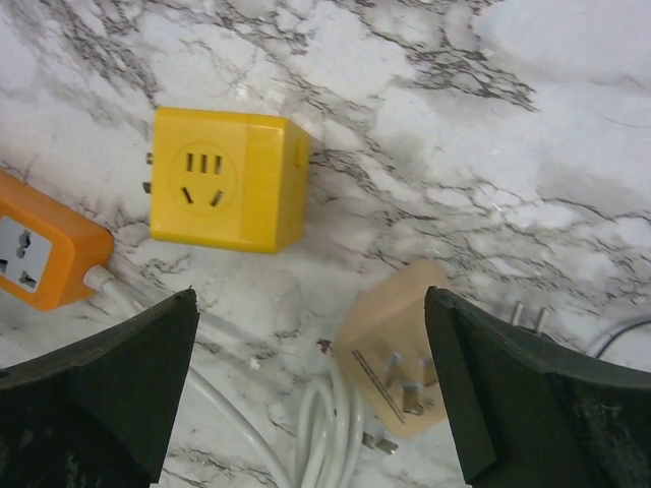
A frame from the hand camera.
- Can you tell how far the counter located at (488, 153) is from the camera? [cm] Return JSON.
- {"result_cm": 20.8}
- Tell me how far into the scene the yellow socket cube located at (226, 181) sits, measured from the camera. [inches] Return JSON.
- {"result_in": 6.7}
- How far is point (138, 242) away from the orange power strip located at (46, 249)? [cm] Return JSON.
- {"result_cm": 4.7}
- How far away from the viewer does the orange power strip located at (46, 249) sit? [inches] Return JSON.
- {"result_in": 8.6}
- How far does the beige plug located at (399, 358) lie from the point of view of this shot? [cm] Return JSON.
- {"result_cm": 16.8}
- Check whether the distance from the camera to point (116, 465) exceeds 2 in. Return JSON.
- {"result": true}
